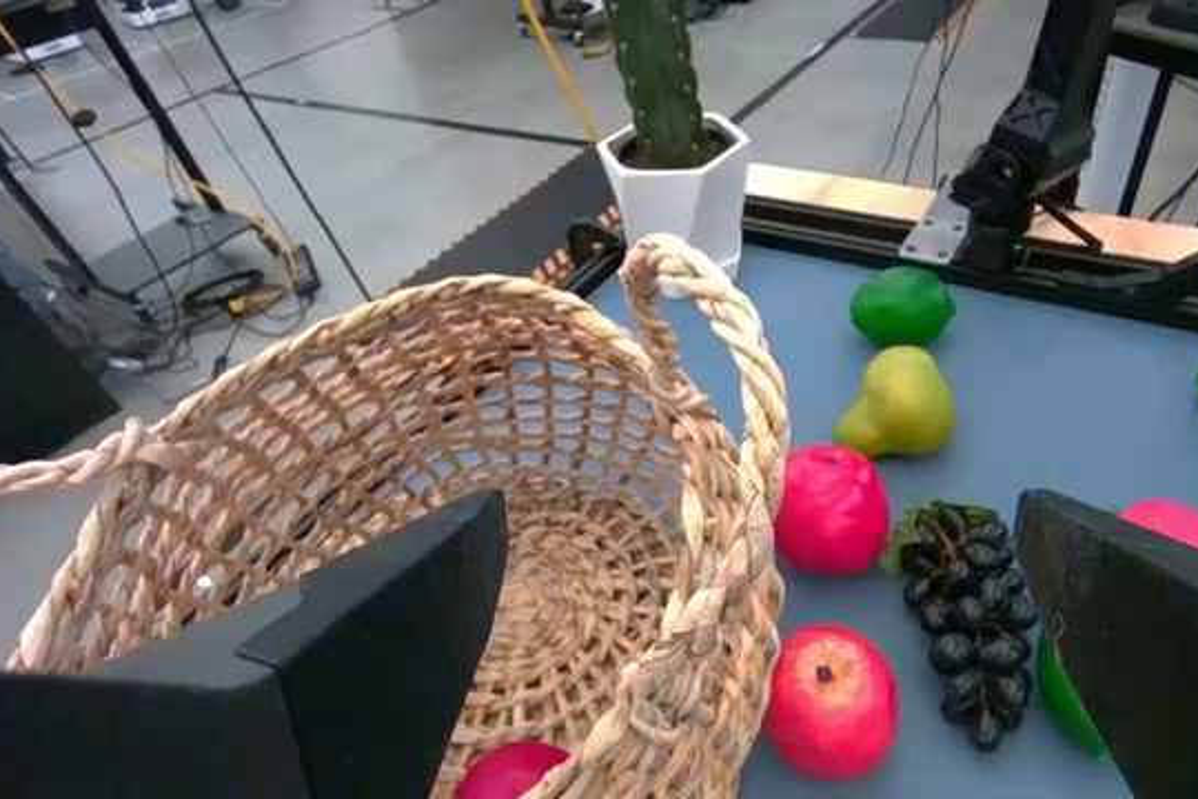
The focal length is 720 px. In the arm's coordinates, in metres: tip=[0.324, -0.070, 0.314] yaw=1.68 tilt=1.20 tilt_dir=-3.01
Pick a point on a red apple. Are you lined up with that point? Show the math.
Red apple: pixel (835, 511)
Going straight down, the gripper lands: below the image
Offset right in the image ~ 0.056 m
Offset up in the image ~ 0.219 m
Image right, in the arm's axes = (cos(yaw), sin(yaw)) = (cos(1.68), sin(1.68)) = (-0.109, 0.994)
Image up, in the arm's axes = (-sin(yaw), cos(yaw)) = (-0.994, -0.109)
Move = offset right * image right + offset up * image up = 0.056 * (-0.109, 0.994) + 0.219 * (-0.994, -0.109) = (-0.224, 0.032) m
New position = tip + move = (0.324, -0.070) + (-0.224, 0.032) = (0.100, -0.038) m
Distance to move = sqrt((-0.224)**2 + 0.032**2) = 0.226 m
Lined up (within 0.02 m)? 0.226 >= 0.02, so no
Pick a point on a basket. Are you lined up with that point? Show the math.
Basket: pixel (464, 389)
Going straight down, the gripper lands: below the image
Offset right in the image ~ -0.176 m
Offset up in the image ~ 0.288 m
Image right, in the arm's axes = (cos(yaw), sin(yaw)) = (cos(1.68), sin(1.68)) = (-0.109, 0.994)
Image up, in the arm's axes = (-sin(yaw), cos(yaw)) = (-0.994, -0.109)
Move = offset right * image right + offset up * image up = -0.176 * (-0.109, 0.994) + 0.288 * (-0.994, -0.109) = (-0.267, -0.206) m
New position = tip + move = (0.324, -0.070) + (-0.267, -0.206) = (0.057, -0.276) m
Distance to move = sqrt((-0.267)**2 + (-0.206)**2) = 0.337 m
Lined up (within 0.02 m)? 0.337 >= 0.02, so no
